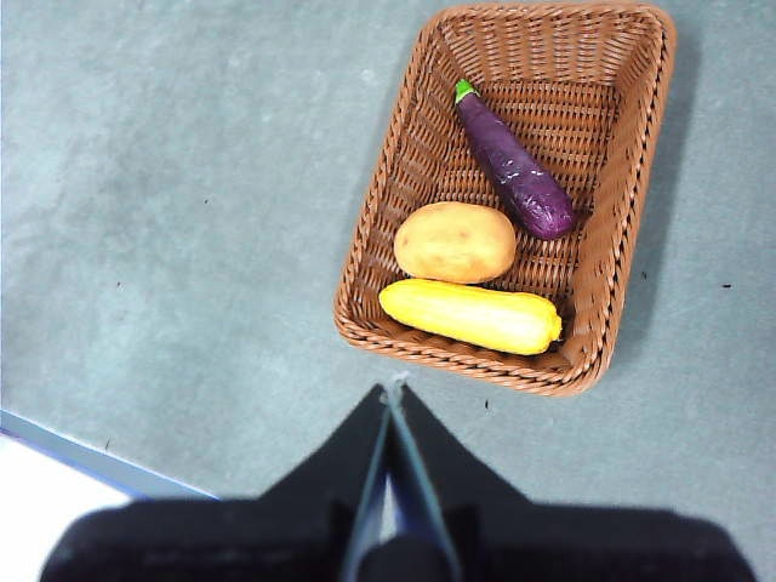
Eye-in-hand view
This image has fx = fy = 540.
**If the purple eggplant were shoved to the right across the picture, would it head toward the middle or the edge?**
The edge

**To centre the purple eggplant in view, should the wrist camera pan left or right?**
Right

